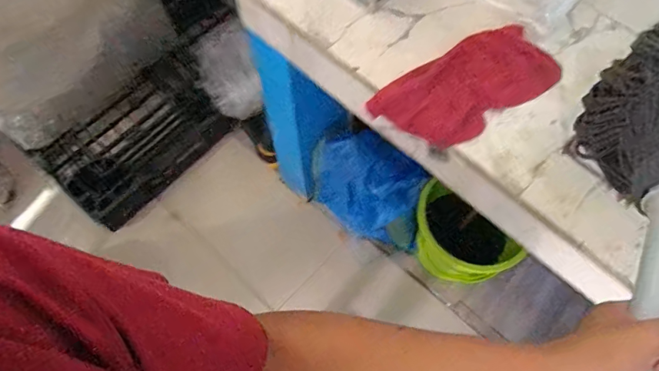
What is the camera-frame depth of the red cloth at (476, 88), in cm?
72.6
